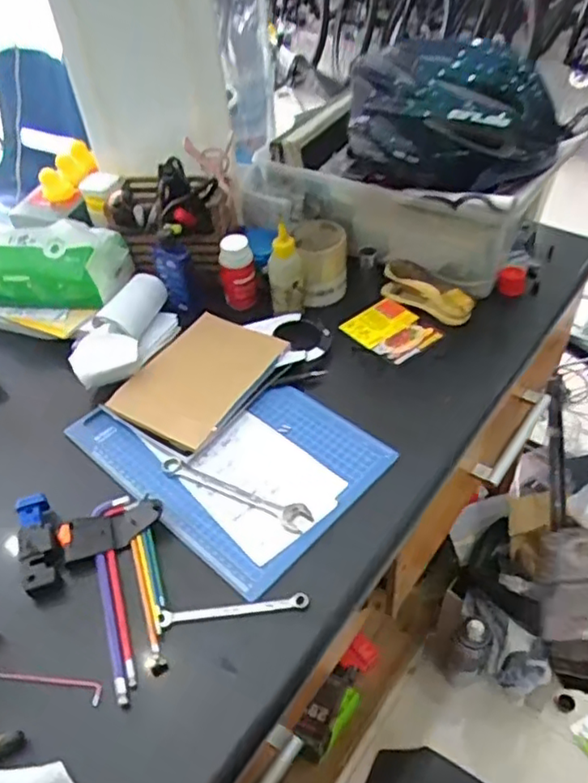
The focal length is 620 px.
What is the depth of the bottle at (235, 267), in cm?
83.1
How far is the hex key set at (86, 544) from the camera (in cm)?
57.5
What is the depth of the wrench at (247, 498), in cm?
64.9
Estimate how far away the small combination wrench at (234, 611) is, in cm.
56.0
